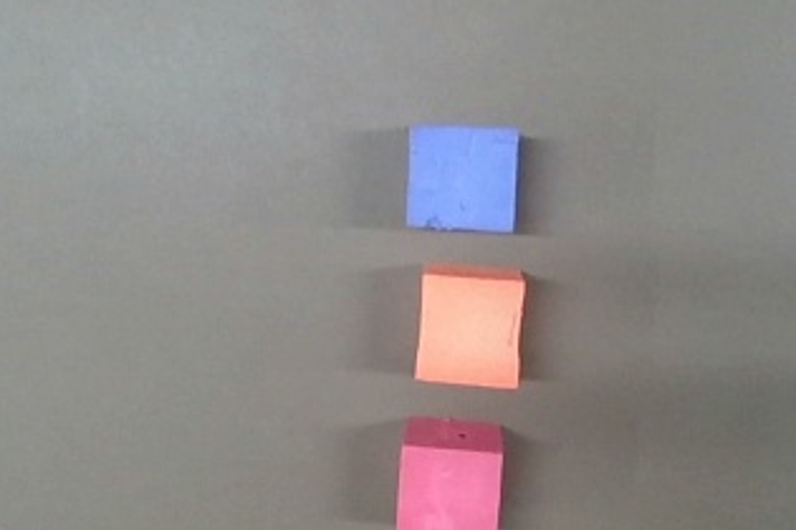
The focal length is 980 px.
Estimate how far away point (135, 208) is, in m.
0.64
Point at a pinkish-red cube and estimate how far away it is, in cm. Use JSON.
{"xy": [451, 485], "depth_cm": 57.8}
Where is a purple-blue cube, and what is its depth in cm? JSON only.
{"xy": [458, 177], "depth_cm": 56.1}
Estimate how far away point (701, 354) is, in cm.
61.9
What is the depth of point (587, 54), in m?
0.61
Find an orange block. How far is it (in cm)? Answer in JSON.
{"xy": [471, 329], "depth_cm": 57.1}
